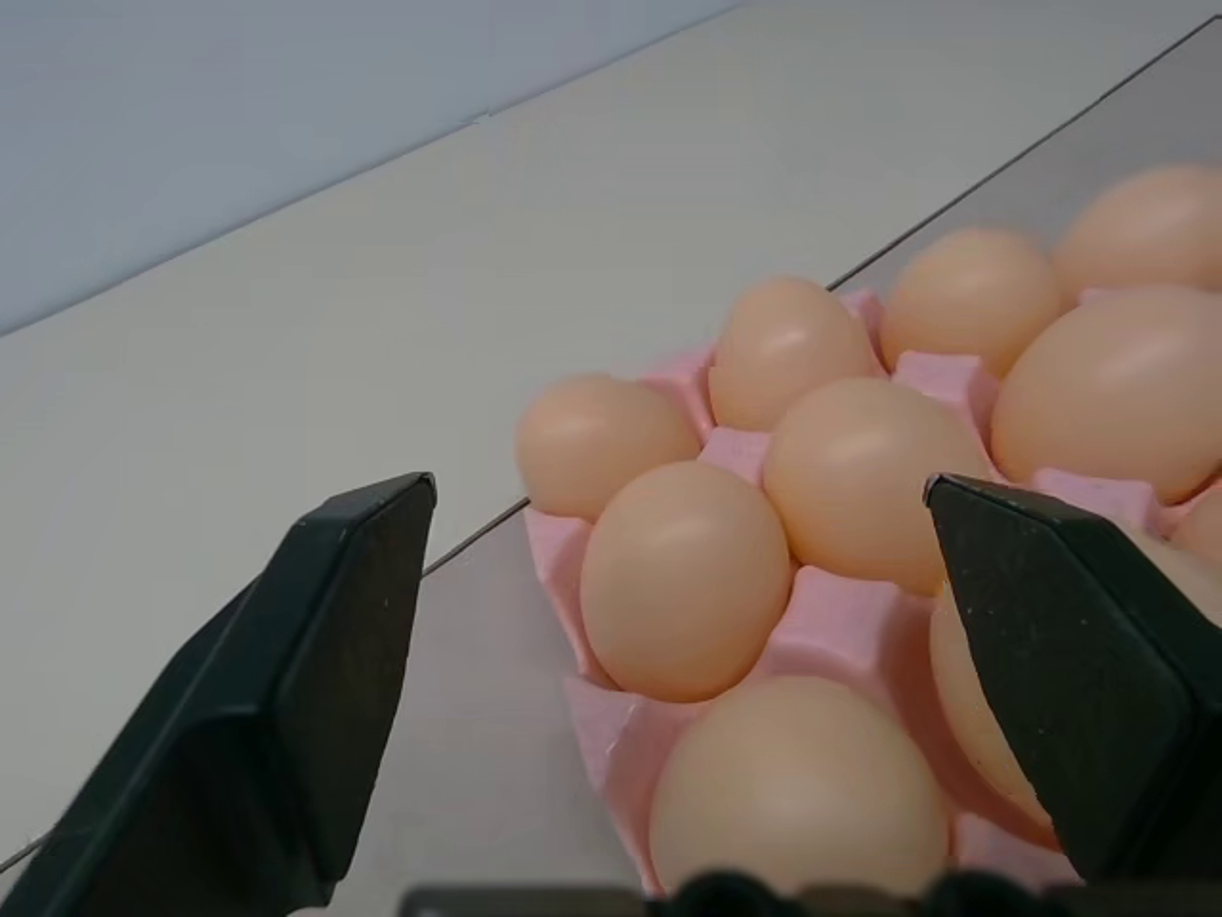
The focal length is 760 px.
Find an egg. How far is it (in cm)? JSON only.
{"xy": [795, 788], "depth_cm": 9.7}
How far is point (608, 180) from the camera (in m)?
0.39
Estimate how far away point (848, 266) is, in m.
0.27
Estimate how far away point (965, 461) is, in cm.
13.2
